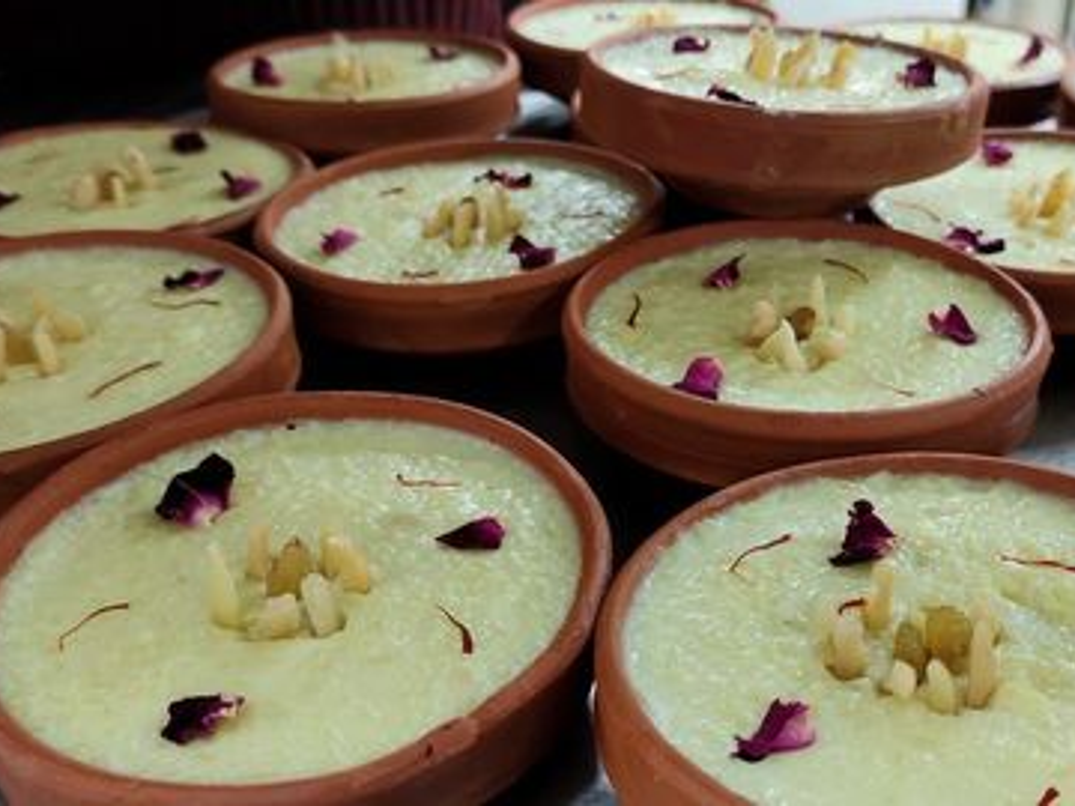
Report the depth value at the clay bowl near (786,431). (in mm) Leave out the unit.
396
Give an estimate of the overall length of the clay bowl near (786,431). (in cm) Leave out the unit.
10.3
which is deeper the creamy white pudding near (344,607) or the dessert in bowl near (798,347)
dessert in bowl
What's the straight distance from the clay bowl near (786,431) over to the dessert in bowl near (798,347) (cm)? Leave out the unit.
4.1
